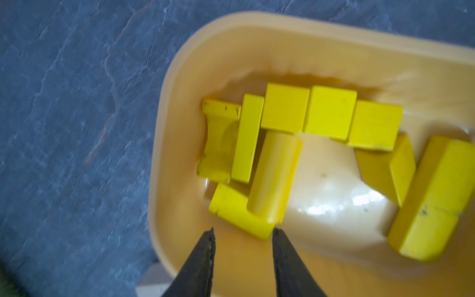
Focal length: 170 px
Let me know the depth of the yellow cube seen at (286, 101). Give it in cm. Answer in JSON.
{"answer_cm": 11.6}
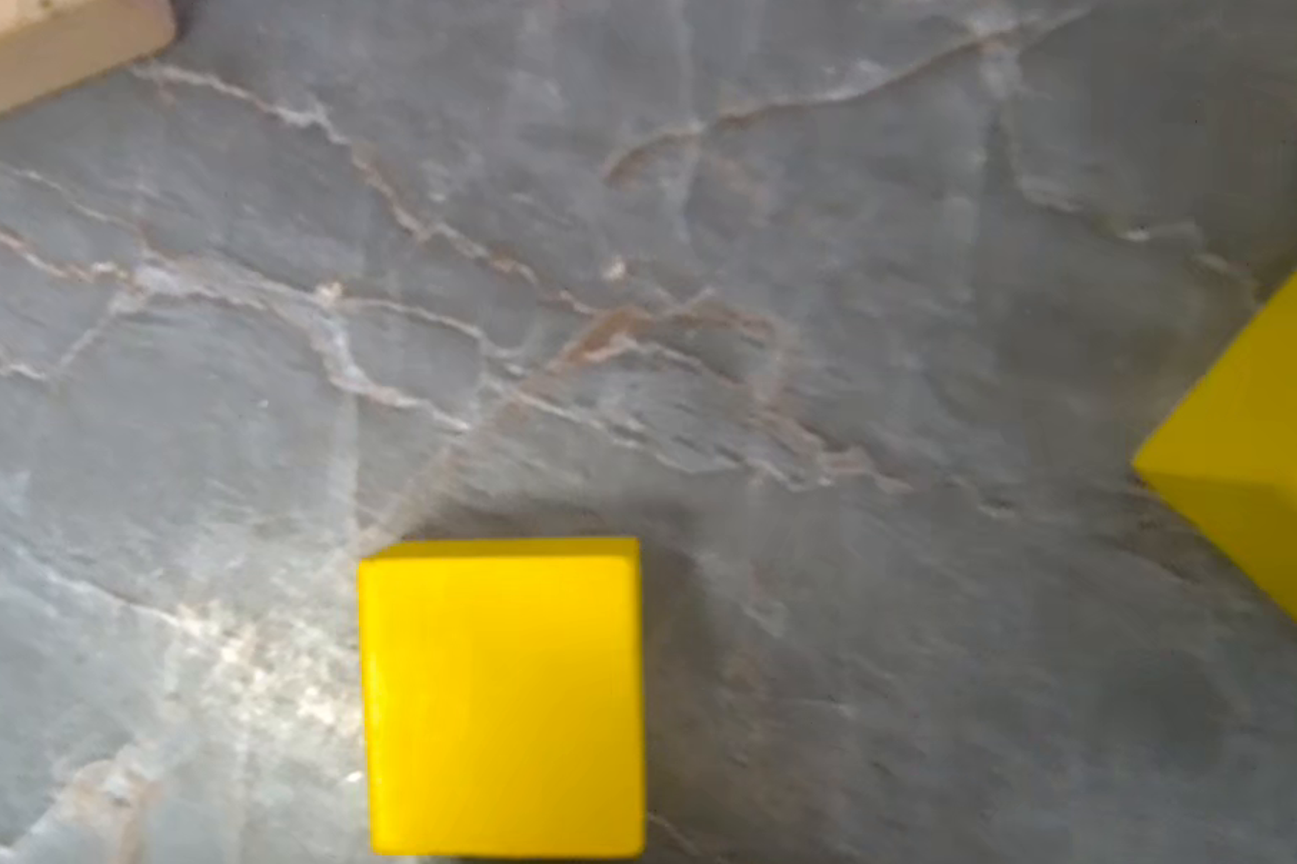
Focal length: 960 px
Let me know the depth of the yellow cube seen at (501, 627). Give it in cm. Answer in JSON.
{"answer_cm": 9.9}
